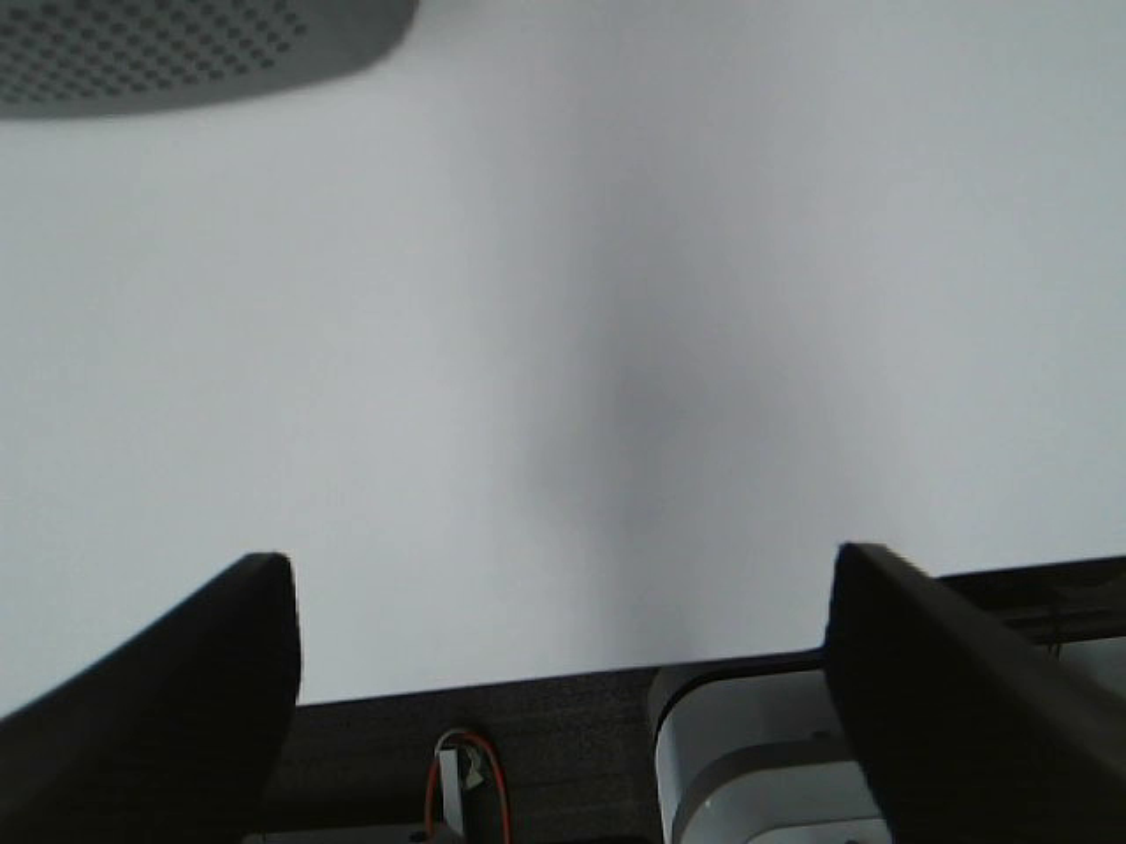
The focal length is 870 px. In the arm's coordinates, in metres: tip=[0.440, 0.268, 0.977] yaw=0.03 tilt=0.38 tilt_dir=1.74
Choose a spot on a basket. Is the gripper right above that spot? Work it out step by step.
Basket: pixel (194, 46)
Going straight down, the gripper lands at: (579, 466)
Error right in the image ≈ -0.137 m
Error up in the image ≈ 0.152 m
Image right, in the arm's axes = (cos(yaw), sin(yaw)) = (cos(0.03), sin(0.03)) = (1.000, 0.030)
Image up, in the arm's axes = (-sin(yaw), cos(yaw)) = (-0.030, 1.000)
Move = error right × image right + error up × image up = -0.137 × (1.000, 0.030) + 0.152 × (-0.030, 1.000) = (-0.142, 0.148) m
Goal = tip + move = (0.440, 0.268) + (-0.142, 0.148) = (0.298, 0.416) m
Length of the move = √((-0.142)² + 0.148²) = 0.205 m
Lined up (within 0.02 m)? 0.205 ≥ 0.02, so no
